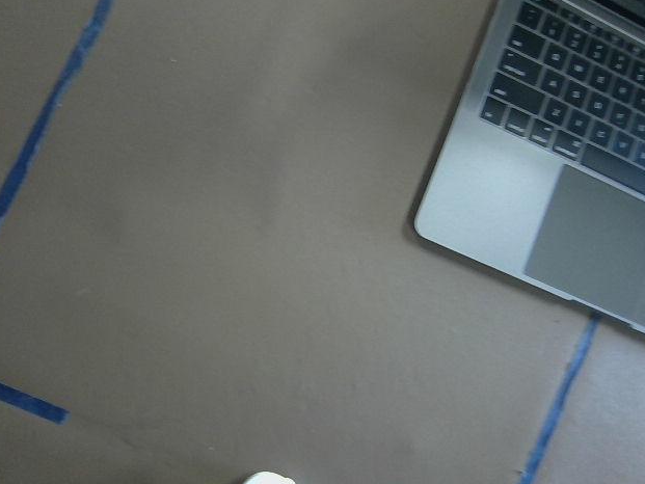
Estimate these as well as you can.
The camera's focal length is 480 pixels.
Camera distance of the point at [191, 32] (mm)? around 317 millimeters
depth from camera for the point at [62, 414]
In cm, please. around 30.1 centimeters
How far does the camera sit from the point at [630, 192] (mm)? around 356 millimeters
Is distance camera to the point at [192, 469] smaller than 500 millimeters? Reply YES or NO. YES
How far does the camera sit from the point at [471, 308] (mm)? around 339 millimeters
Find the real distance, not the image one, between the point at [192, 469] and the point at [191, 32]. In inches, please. around 11.2 inches
